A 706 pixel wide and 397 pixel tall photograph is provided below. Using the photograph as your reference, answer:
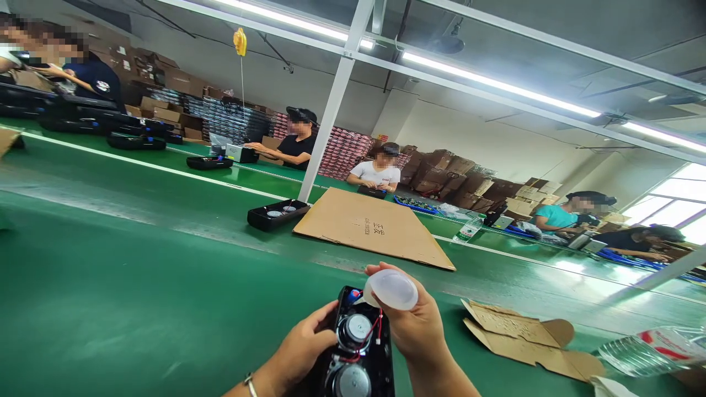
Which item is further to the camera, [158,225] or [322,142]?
[322,142]

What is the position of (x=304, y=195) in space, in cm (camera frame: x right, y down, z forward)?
(-22.9, -2.2, 82.2)

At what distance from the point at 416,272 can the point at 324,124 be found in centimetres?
79.0

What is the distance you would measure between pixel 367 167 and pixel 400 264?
44.54 inches

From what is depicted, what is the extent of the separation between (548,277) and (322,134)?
137.7 cm

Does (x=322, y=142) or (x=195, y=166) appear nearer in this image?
(x=322, y=142)

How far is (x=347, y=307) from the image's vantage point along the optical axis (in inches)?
13.74

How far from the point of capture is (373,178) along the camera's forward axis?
5.064ft

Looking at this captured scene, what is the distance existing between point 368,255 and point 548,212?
2652 millimetres

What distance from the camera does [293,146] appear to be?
1.51 m

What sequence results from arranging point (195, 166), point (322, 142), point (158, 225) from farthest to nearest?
1. point (195, 166)
2. point (322, 142)
3. point (158, 225)

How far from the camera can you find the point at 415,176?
5.29m

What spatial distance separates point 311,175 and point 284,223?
30.1 centimetres

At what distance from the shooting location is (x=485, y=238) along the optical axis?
1492 millimetres

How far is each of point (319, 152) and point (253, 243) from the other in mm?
500

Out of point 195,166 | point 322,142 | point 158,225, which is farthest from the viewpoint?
point 195,166

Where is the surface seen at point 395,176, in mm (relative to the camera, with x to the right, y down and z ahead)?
(394, -276, 1593)

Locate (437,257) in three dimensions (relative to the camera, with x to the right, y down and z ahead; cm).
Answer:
(33.8, 30.8, 68.8)

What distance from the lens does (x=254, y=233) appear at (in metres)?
0.56

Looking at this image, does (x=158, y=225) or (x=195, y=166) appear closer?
(x=158, y=225)

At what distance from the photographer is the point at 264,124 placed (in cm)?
360.1

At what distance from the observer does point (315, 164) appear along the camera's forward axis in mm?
748

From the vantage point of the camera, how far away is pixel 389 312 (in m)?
0.20
